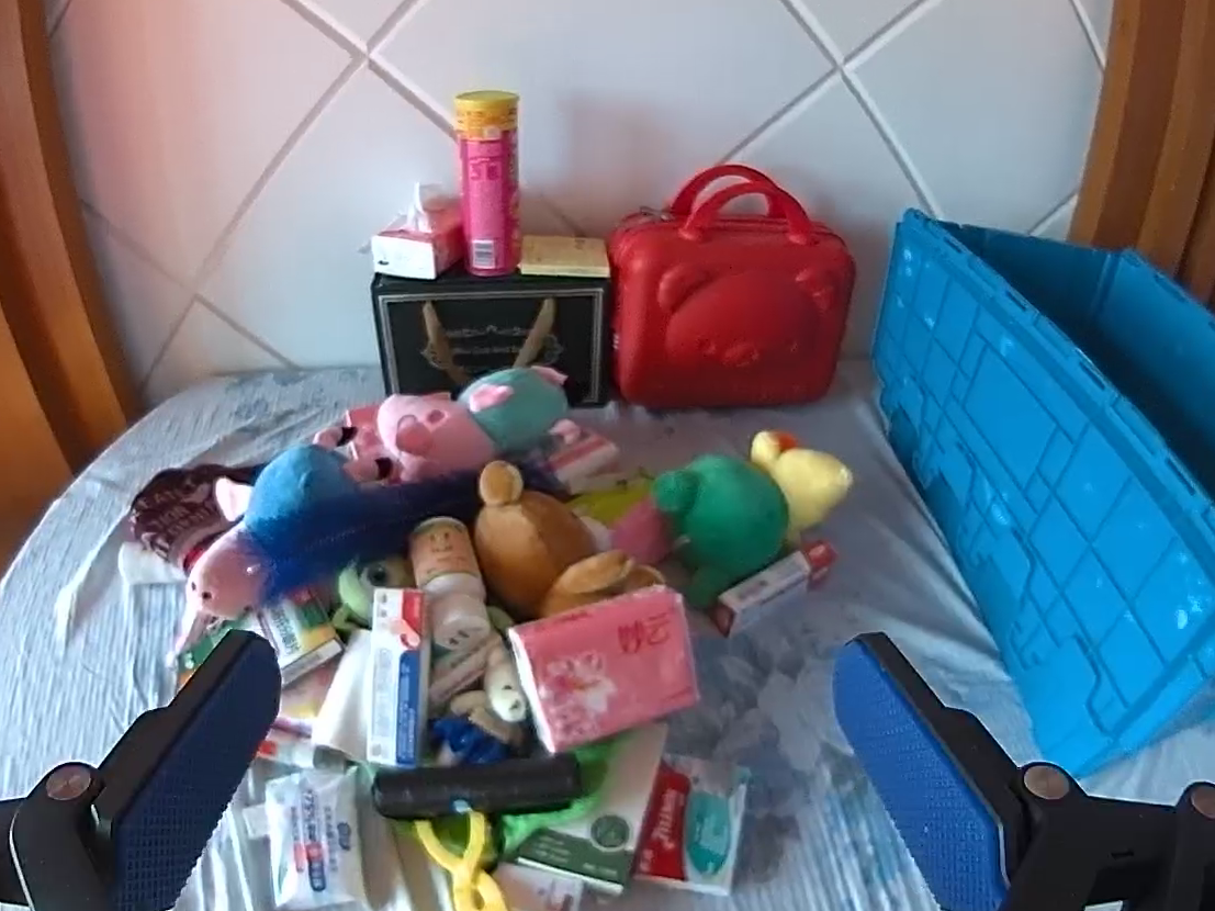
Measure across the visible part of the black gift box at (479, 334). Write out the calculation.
True size ≈ 28.0 cm
Edges: (375, 327), (608, 343)
Apparent size = √((608 − 375)² + (343 − 327)²) = 234 px
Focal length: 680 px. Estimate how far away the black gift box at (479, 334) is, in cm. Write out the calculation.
Depth = focal length × true size / apparent size = 680 × 28.0 / 234 = 81.4 cm
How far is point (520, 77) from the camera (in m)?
0.733
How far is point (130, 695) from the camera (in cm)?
51.0
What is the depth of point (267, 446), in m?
0.800
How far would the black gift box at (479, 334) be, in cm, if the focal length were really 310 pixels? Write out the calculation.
Depth = focal length × true size / apparent size = 310 × 28.0 / 234 = 37.1 cm
